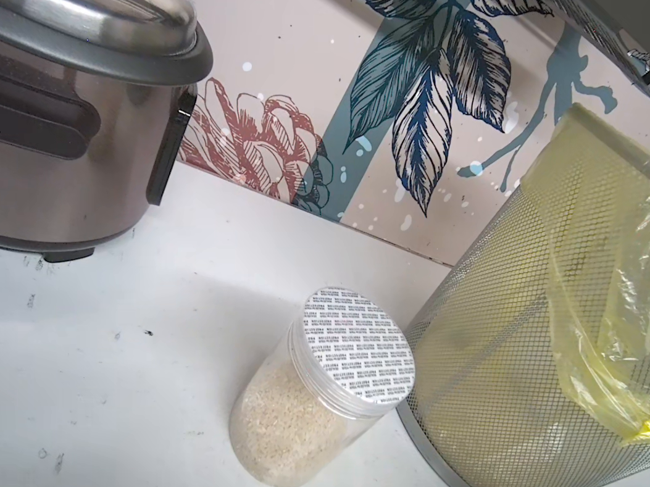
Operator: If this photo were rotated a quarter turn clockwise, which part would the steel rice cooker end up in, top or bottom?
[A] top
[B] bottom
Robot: A
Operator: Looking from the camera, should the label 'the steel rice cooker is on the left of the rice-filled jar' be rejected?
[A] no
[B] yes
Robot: A
